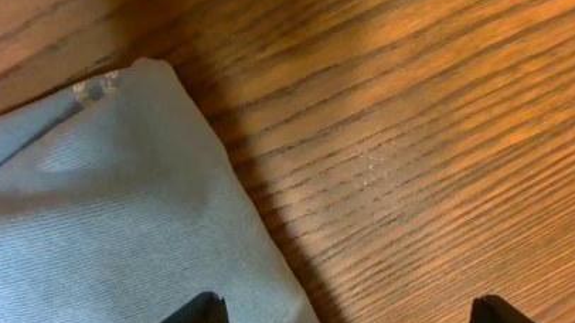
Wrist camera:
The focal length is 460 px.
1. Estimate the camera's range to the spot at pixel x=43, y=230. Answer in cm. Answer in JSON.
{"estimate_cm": 13.5}
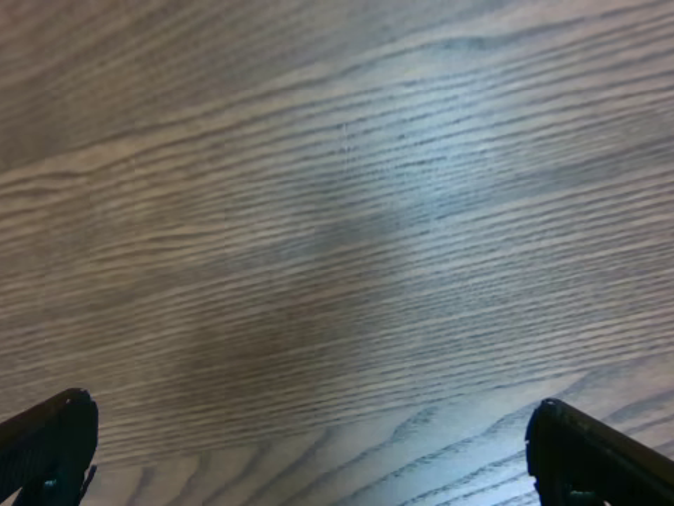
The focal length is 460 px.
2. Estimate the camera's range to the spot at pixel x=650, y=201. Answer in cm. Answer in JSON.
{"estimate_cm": 20.0}
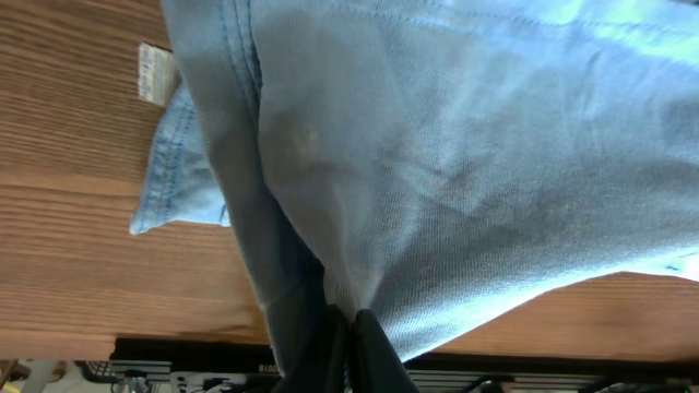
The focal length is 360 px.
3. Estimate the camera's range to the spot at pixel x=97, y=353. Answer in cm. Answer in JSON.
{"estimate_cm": 33.8}
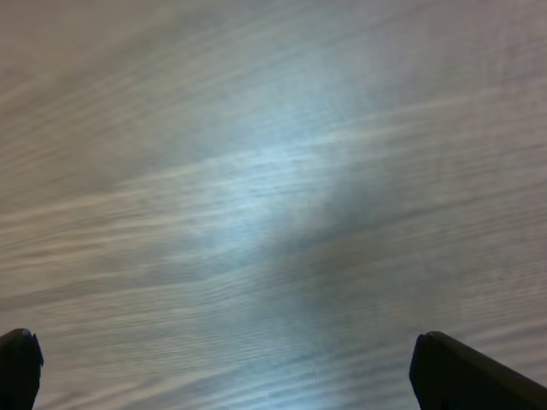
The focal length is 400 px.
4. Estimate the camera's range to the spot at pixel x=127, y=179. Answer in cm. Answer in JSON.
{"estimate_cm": 31.7}
